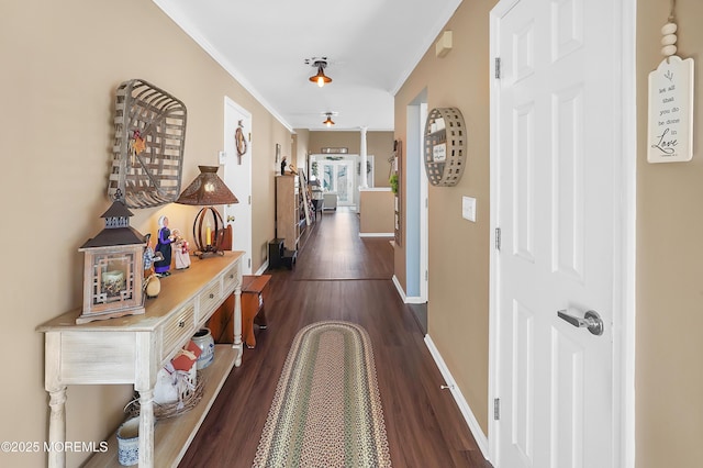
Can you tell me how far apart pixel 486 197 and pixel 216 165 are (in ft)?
8.50

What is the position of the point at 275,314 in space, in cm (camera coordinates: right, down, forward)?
(-77, 82, 391)

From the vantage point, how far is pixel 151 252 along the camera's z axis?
76.5 inches

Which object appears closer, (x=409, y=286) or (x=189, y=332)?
(x=189, y=332)

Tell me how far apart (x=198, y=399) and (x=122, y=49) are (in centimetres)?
188

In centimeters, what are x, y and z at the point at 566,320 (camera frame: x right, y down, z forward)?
(65, 26, 117)

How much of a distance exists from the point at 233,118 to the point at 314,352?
265 cm

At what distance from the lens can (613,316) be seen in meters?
1.01

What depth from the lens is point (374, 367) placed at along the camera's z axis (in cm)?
280

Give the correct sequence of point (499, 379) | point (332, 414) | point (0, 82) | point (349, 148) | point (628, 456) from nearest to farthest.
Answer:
point (628, 456), point (0, 82), point (499, 379), point (332, 414), point (349, 148)

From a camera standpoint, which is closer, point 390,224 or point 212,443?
point 212,443

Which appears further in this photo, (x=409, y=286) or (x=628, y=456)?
(x=409, y=286)

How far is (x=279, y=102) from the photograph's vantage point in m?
5.88

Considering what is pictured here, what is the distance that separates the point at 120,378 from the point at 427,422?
5.15ft

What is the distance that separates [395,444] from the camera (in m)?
1.98

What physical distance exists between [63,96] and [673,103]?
6.47ft

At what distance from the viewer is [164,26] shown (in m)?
2.44

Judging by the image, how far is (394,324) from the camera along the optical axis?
366 centimetres

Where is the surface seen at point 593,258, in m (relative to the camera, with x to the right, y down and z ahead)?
(0.69, 0.07, 1.10)

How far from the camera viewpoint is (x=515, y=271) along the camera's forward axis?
5.32ft

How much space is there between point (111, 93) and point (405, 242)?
10.2 feet

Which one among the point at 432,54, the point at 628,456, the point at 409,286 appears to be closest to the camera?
the point at 628,456

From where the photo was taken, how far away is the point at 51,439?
1374mm
